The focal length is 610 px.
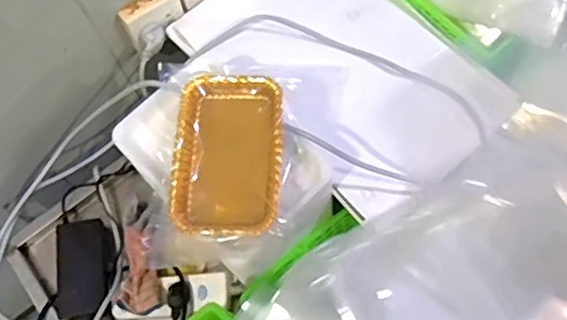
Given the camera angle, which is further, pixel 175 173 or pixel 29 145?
pixel 29 145

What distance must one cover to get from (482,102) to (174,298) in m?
0.495

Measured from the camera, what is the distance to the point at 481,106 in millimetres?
823

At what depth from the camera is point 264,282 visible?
0.821 metres

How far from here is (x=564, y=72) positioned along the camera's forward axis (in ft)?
2.693

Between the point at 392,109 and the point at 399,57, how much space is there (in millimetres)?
79

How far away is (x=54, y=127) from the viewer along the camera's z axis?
0.959 meters

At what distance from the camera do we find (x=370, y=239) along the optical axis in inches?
18.58

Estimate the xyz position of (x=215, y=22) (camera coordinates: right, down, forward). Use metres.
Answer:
(-0.098, -0.199, 0.890)

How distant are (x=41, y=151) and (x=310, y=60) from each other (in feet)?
1.485

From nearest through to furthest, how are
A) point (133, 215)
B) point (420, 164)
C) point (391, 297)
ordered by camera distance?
point (391, 297) → point (420, 164) → point (133, 215)

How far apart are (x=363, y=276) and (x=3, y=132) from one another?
686 mm

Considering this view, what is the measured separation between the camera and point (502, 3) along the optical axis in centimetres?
82.3

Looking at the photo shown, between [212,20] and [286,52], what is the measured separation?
4.64 inches

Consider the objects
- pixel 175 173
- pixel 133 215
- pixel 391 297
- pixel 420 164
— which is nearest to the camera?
pixel 391 297

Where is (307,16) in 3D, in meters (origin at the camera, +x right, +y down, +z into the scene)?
(0.035, -0.209, 0.887)

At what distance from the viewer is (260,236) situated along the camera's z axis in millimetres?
662

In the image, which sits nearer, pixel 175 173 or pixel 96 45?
pixel 175 173

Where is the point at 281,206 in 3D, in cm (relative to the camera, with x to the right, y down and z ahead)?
(-0.2, 5.3, 72.0)

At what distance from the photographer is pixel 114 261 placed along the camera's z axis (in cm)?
88.8

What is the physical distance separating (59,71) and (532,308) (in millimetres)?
700

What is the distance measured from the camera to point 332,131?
0.822m

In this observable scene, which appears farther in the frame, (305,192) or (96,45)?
(96,45)
